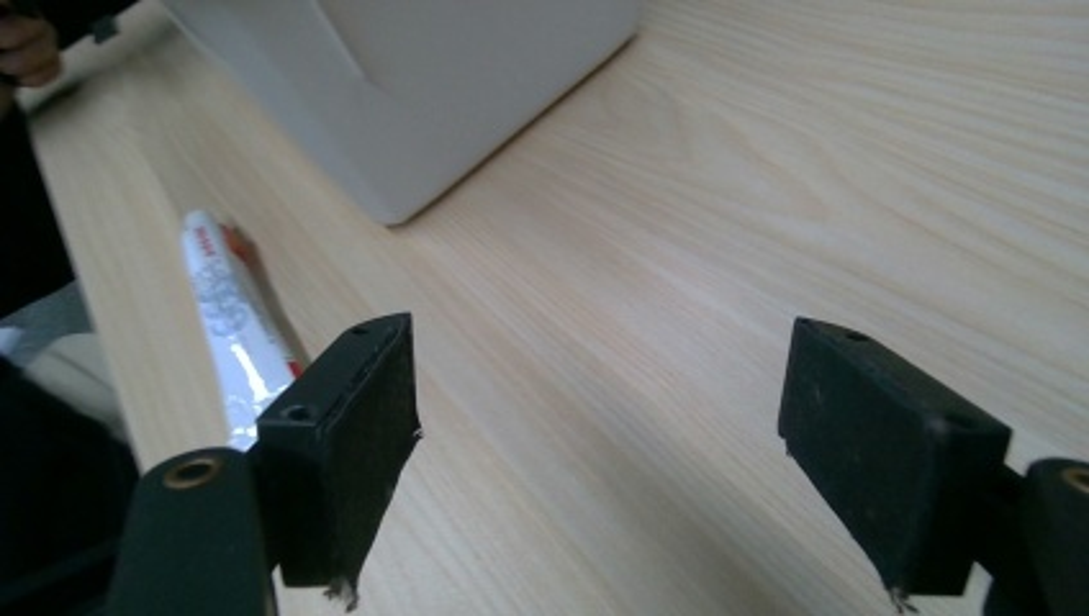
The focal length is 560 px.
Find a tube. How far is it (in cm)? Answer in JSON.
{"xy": [237, 334], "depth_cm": 21.4}
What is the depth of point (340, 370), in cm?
7.8
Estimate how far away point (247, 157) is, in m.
0.309
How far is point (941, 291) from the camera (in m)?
0.162
